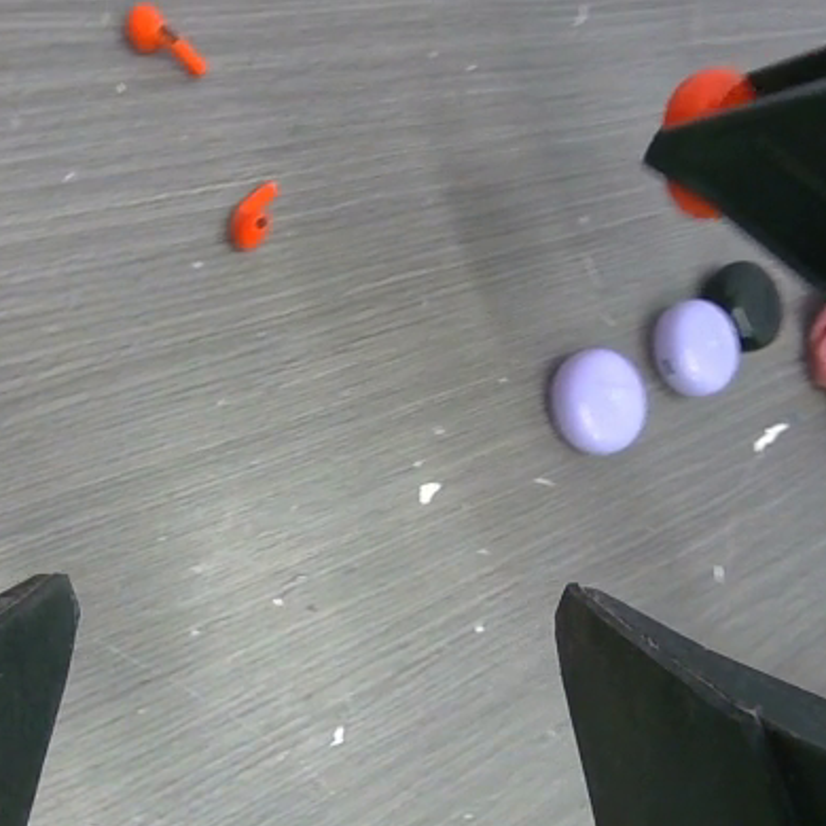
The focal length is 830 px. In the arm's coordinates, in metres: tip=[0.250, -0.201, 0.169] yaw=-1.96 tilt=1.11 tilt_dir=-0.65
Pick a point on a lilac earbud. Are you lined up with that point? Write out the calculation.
Lilac earbud: at (600, 403)
Spot straight below the gripper: (109, 616)
Offset right in the picture ≈ 0.210 m
Offset up in the picture ≈ 0.099 m
Picture right, in the arm's axes = (cos(yaw), sin(yaw)) = (cos(-1.96), sin(-1.96)) = (-0.379, -0.925)
Picture up, in the arm's axes = (-sin(yaw), cos(yaw)) = (0.925, -0.379)
Move = offset right * picture right + offset up * picture up = 0.210 * (-0.379, -0.925) + 0.099 * (0.925, -0.379) = (0.012, -0.232) m
New position = tip + move = (0.250, -0.201) + (0.012, -0.232) = (0.262, -0.433) m
Distance to move = sqrt(0.012^2 + (-0.232)^2) = 0.232 m
Lined up (within 0.02 m)? 0.232 >= 0.02, so no
